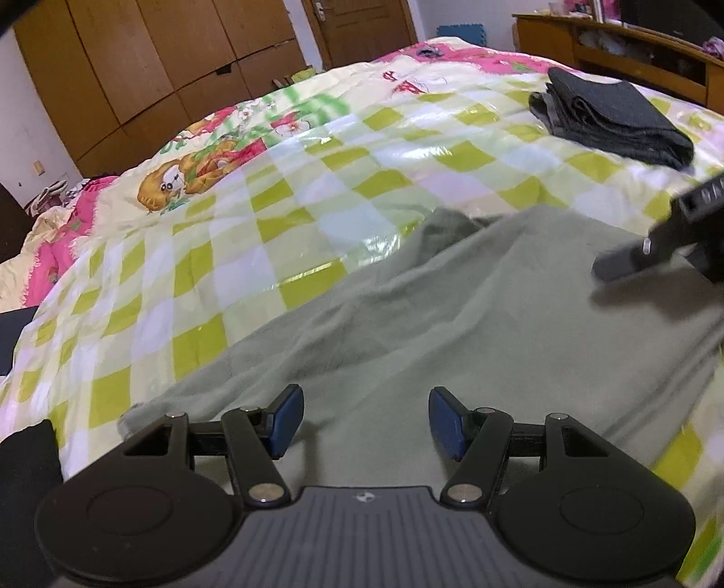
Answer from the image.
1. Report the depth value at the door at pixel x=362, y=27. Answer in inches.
80.4 inches
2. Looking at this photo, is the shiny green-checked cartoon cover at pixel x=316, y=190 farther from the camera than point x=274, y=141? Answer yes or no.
no
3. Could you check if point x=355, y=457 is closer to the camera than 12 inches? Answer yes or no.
yes
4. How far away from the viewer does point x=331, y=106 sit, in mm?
578 millimeters
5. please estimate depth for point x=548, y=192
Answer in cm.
28.5 centimeters
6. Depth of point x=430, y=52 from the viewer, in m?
0.934 meters
